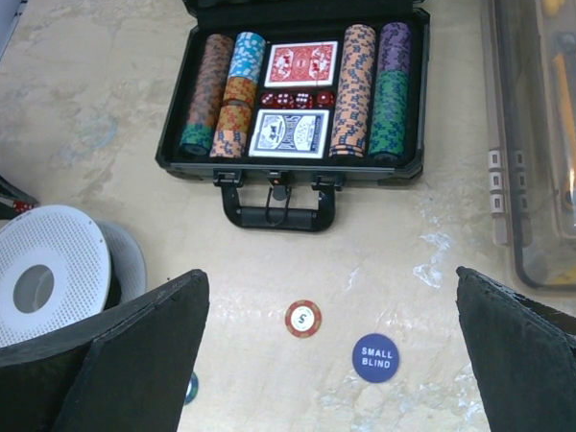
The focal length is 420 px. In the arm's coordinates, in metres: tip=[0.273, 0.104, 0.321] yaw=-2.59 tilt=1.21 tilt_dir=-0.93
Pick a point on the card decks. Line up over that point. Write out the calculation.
Card decks: pixel (301, 62)
Going straight down, the gripper lands at: (405, 343)
Gap right in the image ≈ -0.106 m
Gap up in the image ≈ 0.343 m
Image right, in the arm's axes = (cos(yaw), sin(yaw)) = (cos(-2.59), sin(-2.59)) = (-0.852, -0.524)
Image up, in the arm's axes = (-sin(yaw), cos(yaw)) = (0.524, -0.852)
Move = gap right × image right + gap up × image up = -0.106 × (-0.852, -0.524) + 0.343 × (0.524, -0.852) = (0.270, -0.237) m
Target = tip + move = (0.273, 0.104) + (0.270, -0.237) = (0.543, -0.133) m
Length of the move = √(0.270² + (-0.237)²) = 0.359 m
Lined up to begin with (within 0.02 m)? 0.359 ≥ 0.02, so no
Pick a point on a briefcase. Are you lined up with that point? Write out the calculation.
Briefcase: pixel (291, 172)
Going straight down, the gripper lands at: (405, 343)
Gap right in the image ≈ -0.112 m
Gap up in the image ≈ 0.181 m
Image right, in the arm's axes = (cos(yaw), sin(yaw)) = (cos(-2.59), sin(-2.59)) = (-0.852, -0.524)
Image up, in the arm's axes = (-sin(yaw), cos(yaw)) = (0.524, -0.852)
Move = gap right × image right + gap up × image up = -0.112 × (-0.852, -0.524) + 0.181 × (0.524, -0.852) = (0.190, -0.096) m
Target = tip + move = (0.273, 0.104) + (0.190, -0.096) = (0.463, 0.008) m
Length of the move = √(0.190² + (-0.096)²) = 0.213 m
Lined up (within 0.02 m)? 0.213 ≥ 0.02, so no
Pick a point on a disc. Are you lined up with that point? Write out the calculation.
Disc: pixel (75, 250)
Going straight down, the gripper lands at: (405, 343)
Gap right in the image ≈ -0.360 m
Gap up in the image ≈ 0.102 m
Image right, in the arm's axes = (cos(yaw), sin(yaw)) = (cos(-2.59), sin(-2.59)) = (-0.852, -0.524)
Image up, in the arm's axes = (-sin(yaw), cos(yaw)) = (0.524, -0.852)
Move = gap right × image right + gap up × image up = -0.360 × (-0.852, -0.524) + 0.102 × (0.524, -0.852) = (0.360, 0.102) m
Target = tip + move = (0.273, 0.104) + (0.360, 0.102) = (0.633, 0.206) m
Length of the move = √(0.360² + 0.102²) = 0.374 m
Lined up (within 0.02 m)? 0.374 ≥ 0.02, so no
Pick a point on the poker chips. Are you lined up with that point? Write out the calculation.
Poker chips: pixel (353, 62)
Going straight down, the gripper lands at: (405, 343)
Gap right in the image ≈ -0.035 m
Gap up in the image ≈ 0.314 m
Image right, in the arm's axes = (cos(yaw), sin(yaw)) = (cos(-2.59), sin(-2.59)) = (-0.852, -0.524)
Image up, in the arm's axes = (-sin(yaw), cos(yaw)) = (0.524, -0.852)
Move = gap right × image right + gap up × image up = -0.035 × (-0.852, -0.524) + 0.314 × (0.524, -0.852) = (0.194, -0.249) m
Target = tip + move = (0.273, 0.104) + (0.194, -0.249) = (0.467, -0.145) m
Length of the move = √(0.194² + (-0.249)²) = 0.316 m
Lined up (within 0.02 m)? 0.316 ≥ 0.02, so no
